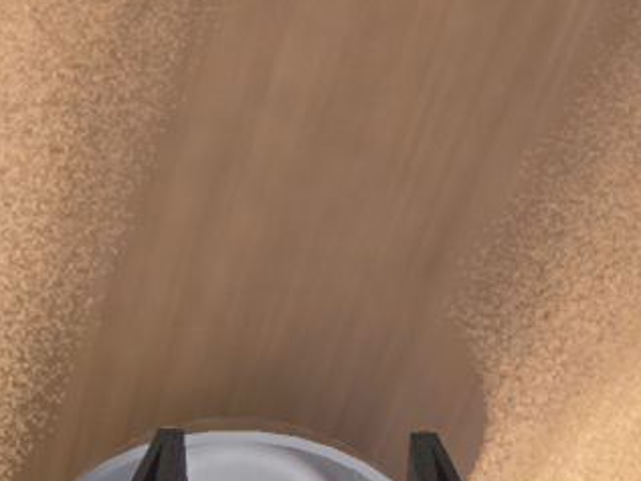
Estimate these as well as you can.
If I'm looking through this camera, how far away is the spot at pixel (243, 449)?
25.5 cm
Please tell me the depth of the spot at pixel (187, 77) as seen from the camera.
20.9 cm
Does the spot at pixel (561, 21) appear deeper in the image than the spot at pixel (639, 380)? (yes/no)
no
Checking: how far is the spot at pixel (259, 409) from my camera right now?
25.4 cm
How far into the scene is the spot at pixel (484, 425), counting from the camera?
26.2 cm
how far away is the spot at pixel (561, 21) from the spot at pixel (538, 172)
3.4 cm
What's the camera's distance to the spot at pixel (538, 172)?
22.6 cm
